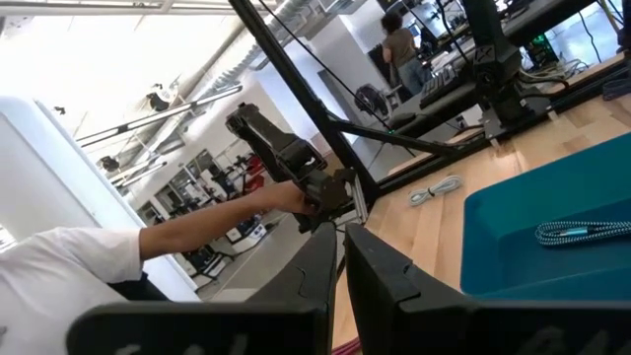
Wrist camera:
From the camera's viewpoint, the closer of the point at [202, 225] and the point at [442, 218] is the point at [442, 218].
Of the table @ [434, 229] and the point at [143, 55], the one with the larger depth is the point at [143, 55].
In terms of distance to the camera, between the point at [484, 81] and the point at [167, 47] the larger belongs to the point at [167, 47].
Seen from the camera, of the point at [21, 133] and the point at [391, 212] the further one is the point at [21, 133].
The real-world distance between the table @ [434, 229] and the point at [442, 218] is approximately 3.0 cm.
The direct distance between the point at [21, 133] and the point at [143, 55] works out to 176.0 cm.
